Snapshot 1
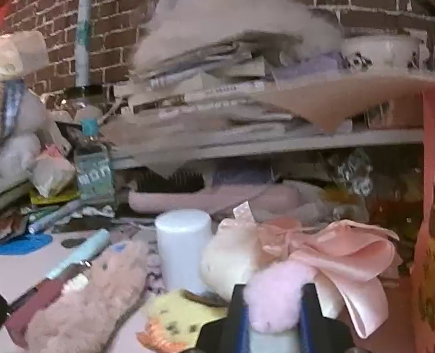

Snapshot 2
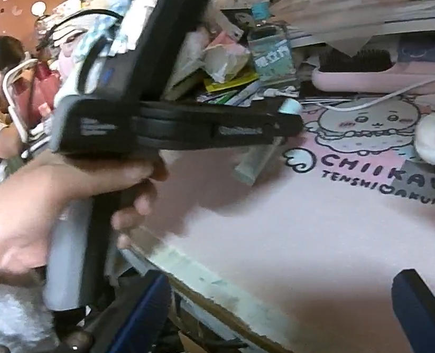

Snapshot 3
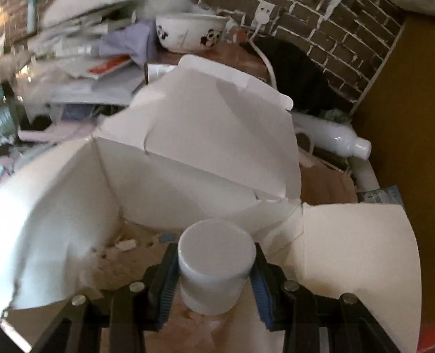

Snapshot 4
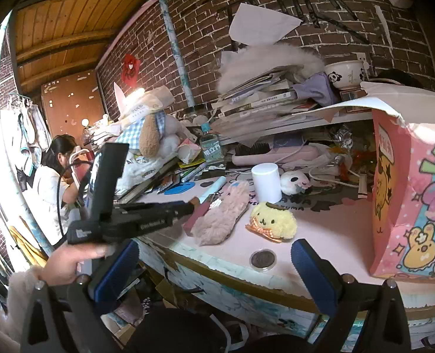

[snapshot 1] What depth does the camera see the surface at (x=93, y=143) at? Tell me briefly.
Around 40.4 centimeters.
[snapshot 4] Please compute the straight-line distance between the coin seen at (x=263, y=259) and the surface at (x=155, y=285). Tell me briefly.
Somewhere around 80.0 centimeters.
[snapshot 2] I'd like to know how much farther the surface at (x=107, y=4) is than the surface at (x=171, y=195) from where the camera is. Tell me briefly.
I'd say 8.2 centimeters.
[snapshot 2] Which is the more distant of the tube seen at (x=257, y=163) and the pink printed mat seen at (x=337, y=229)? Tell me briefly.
It would be the tube.
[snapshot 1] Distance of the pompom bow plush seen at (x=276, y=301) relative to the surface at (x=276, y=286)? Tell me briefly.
Roughly 0.6 centimeters in a straight line.
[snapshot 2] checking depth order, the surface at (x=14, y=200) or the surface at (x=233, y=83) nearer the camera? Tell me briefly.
The surface at (x=14, y=200) is the nearer one.
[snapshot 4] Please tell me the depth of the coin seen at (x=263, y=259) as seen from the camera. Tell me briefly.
17.0 centimeters or so.
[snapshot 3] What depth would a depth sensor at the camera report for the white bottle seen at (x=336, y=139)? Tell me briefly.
Looks like 30.1 centimeters.
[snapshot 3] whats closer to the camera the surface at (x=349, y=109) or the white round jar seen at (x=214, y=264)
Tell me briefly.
The white round jar seen at (x=214, y=264), I think.
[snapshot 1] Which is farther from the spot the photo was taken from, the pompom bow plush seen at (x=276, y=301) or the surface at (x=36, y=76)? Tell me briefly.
The farther one is the surface at (x=36, y=76).
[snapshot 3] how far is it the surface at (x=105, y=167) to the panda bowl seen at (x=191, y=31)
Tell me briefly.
Estimated: 21.6 centimeters.
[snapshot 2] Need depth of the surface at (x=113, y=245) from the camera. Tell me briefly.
19.6 centimeters from the camera.
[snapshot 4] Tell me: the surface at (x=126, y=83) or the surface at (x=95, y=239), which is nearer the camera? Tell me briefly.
The closer one is the surface at (x=95, y=239).
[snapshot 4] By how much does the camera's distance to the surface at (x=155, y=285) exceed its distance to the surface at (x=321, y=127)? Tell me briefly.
33.9 centimeters, approximately.
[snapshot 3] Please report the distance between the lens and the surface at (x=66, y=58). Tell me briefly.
The surface at (x=66, y=58) sits about 25.2 centimeters away.
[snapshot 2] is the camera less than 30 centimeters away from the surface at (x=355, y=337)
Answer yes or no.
Yes
